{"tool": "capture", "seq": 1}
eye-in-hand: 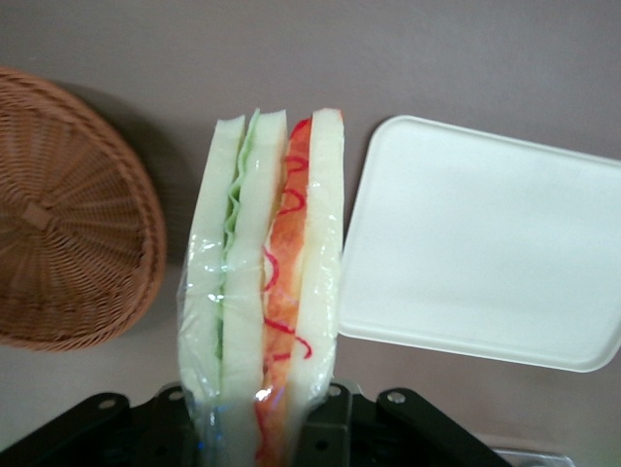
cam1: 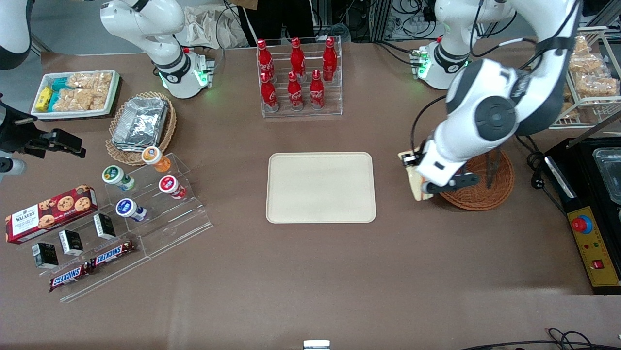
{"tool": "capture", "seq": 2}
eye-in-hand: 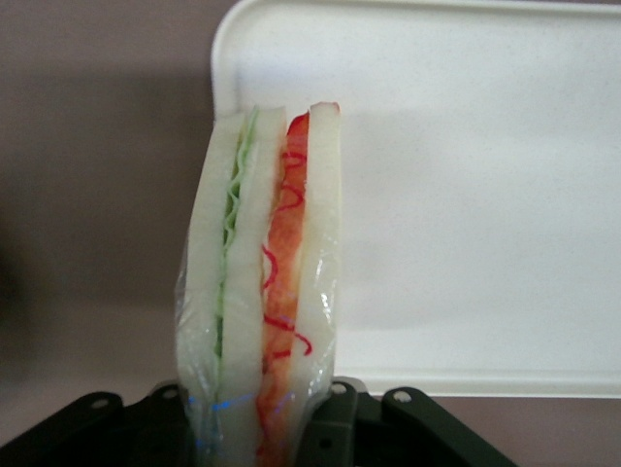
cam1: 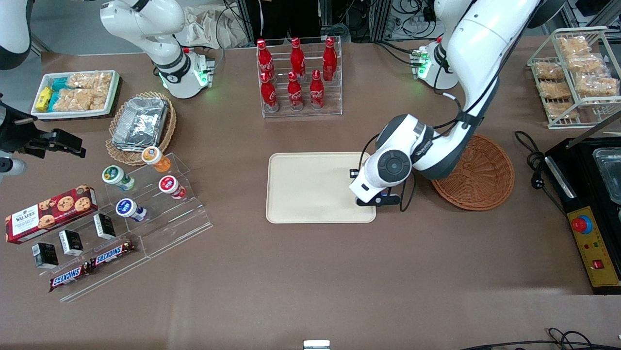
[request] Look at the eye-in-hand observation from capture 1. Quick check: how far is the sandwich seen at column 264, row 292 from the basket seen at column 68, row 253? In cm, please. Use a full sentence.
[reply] The sandwich seen at column 264, row 292 and the basket seen at column 68, row 253 are 38.3 cm apart.
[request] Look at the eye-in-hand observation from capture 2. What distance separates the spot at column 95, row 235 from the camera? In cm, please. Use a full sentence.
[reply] The camera is separated from the spot at column 95, row 235 by 24.4 cm.
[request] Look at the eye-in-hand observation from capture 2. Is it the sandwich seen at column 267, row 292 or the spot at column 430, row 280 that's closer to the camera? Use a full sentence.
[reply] Of the sandwich seen at column 267, row 292 and the spot at column 430, row 280, the one in front from the camera's view is the sandwich seen at column 267, row 292.
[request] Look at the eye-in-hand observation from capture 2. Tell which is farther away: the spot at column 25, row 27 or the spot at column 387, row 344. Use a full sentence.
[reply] Given the spot at column 25, row 27 and the spot at column 387, row 344, the farther one from the lens is the spot at column 387, row 344.
